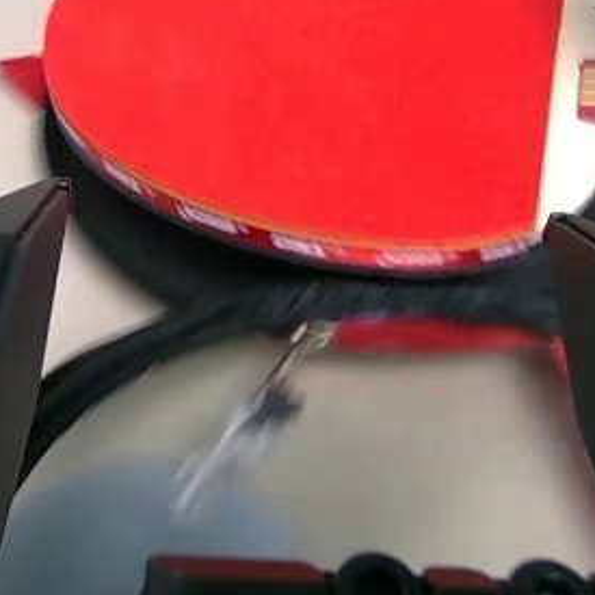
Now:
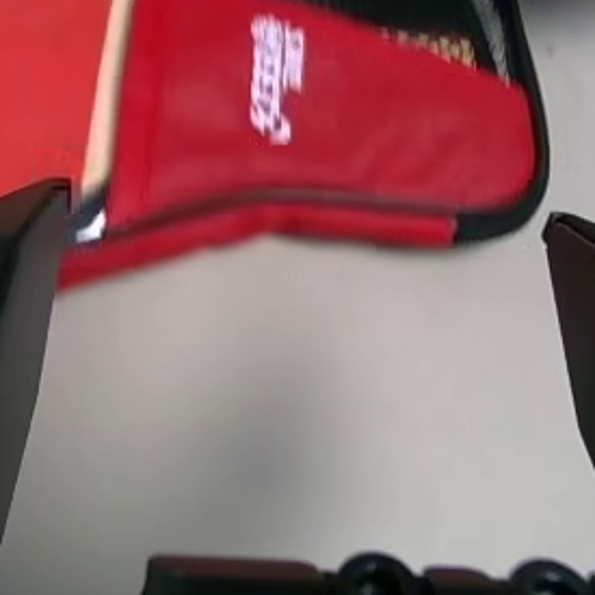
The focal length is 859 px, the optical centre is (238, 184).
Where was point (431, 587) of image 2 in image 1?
on the gripper
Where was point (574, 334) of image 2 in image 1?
on the gripper
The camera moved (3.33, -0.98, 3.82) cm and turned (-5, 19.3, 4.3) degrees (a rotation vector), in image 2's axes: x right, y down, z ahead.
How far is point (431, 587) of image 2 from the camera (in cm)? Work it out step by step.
In image 1: it moves with the camera, so can't triangulate
Depth ~ 6.0 cm
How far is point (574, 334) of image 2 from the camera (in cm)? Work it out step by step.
In image 1: it moves with the camera, so can't triangulate
Depth ~ 11.9 cm
